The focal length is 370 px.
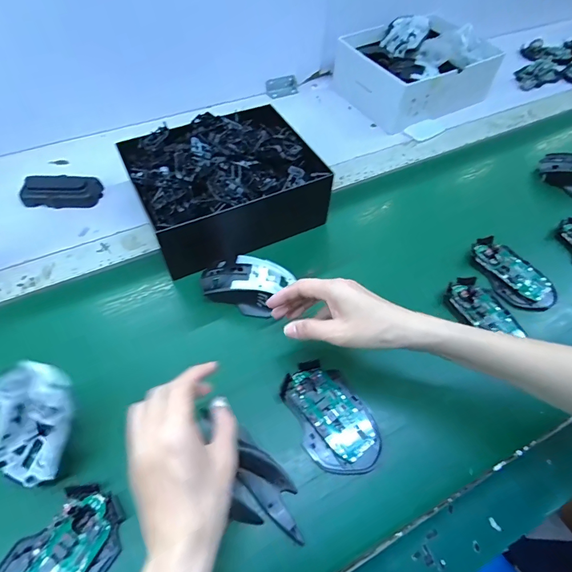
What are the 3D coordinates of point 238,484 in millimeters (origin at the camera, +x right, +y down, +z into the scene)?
(-42, 179, 331)

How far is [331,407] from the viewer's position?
37.5 cm

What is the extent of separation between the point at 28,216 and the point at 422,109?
25.68 inches

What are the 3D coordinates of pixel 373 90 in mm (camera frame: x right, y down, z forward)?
(154, -347, 659)

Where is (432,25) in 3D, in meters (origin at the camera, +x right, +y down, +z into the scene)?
(0.293, -0.522, 0.748)

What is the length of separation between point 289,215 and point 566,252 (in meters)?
0.383

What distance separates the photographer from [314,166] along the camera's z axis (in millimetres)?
477

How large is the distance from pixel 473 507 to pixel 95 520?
0.333 meters

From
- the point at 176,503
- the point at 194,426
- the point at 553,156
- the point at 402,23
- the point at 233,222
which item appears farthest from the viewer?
the point at 402,23

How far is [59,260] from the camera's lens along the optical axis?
47.4 cm

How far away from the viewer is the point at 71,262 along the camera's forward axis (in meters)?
0.472

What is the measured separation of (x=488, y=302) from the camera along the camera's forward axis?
17.86 inches

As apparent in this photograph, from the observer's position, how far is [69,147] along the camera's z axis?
24.08 inches

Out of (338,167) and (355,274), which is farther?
(355,274)

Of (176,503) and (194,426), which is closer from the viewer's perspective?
(176,503)

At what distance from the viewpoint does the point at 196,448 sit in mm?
263

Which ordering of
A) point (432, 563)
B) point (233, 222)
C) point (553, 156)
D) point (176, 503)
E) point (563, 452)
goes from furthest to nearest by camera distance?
point (553, 156) → point (233, 222) → point (563, 452) → point (432, 563) → point (176, 503)

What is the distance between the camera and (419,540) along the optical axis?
1.057ft

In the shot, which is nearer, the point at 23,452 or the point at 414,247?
the point at 23,452

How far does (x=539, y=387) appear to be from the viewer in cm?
31.5

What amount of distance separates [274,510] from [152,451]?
0.459ft

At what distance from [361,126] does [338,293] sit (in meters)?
0.467

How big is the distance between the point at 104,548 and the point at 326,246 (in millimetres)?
700
